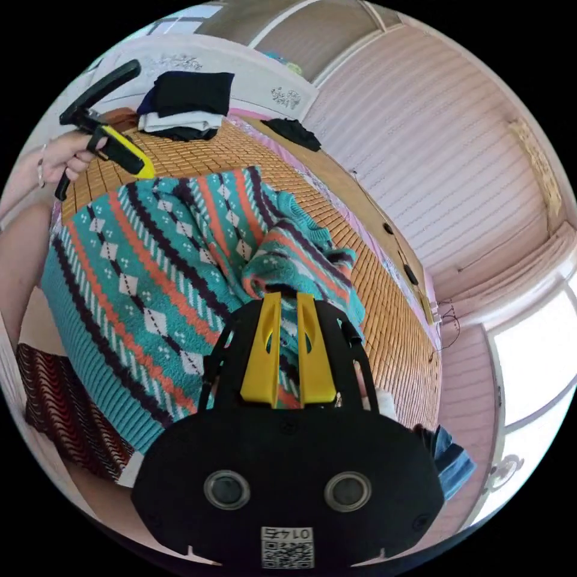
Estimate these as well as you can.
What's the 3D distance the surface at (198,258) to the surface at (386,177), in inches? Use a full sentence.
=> The Euclidean distance from the surface at (198,258) to the surface at (386,177) measures 73.0 in.
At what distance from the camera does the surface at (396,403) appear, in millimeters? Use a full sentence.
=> The z-distance from the camera to the surface at (396,403) is 396 mm.
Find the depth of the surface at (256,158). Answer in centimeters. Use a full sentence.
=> The surface at (256,158) sits 56.2 cm from the camera.
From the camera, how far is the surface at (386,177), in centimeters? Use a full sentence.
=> Relative to the camera, the surface at (386,177) sits at a depth of 126.3 cm.
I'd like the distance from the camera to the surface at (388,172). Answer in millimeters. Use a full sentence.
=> The surface at (388,172) is at a depth of 1226 mm.
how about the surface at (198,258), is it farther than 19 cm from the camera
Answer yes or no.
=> Yes
